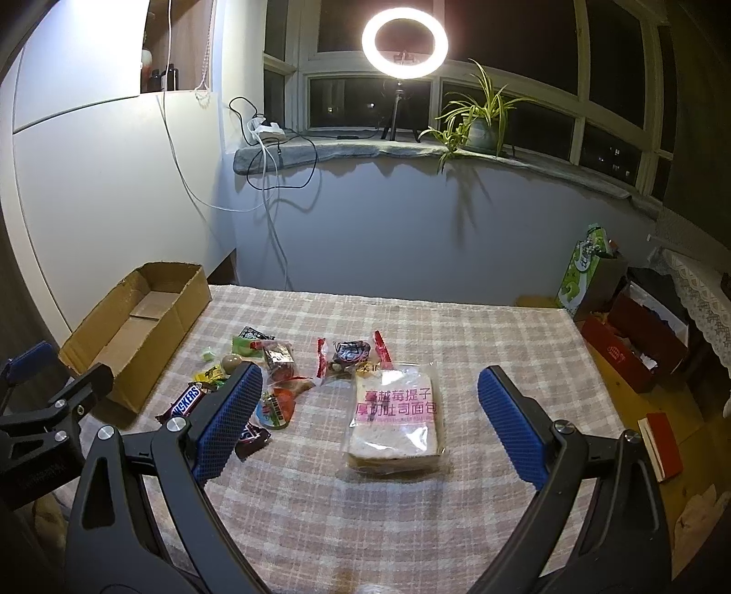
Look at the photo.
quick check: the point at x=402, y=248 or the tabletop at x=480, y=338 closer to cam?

the tabletop at x=480, y=338

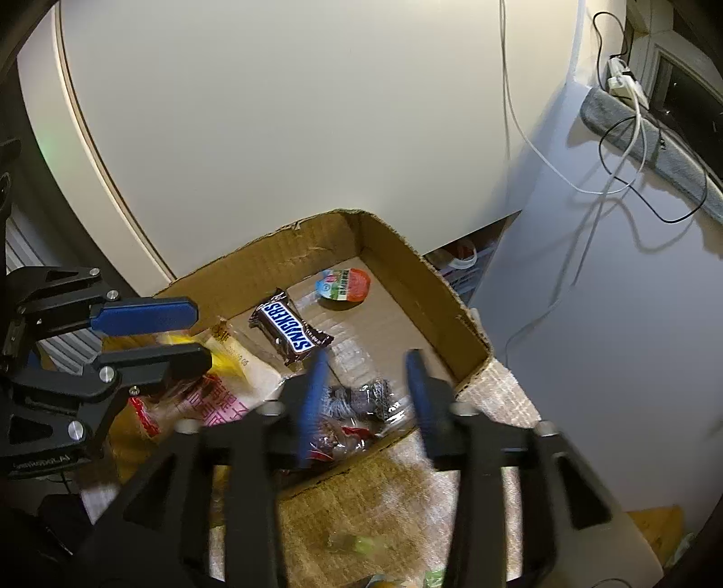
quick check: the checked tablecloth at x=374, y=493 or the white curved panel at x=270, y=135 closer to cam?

the checked tablecloth

